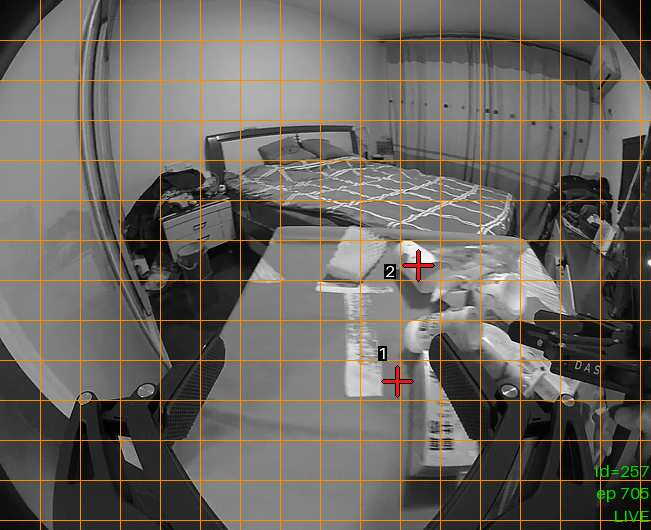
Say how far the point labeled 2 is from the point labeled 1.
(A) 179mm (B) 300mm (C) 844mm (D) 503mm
A
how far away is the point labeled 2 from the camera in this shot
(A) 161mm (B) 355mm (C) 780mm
B
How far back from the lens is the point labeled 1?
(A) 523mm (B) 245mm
B
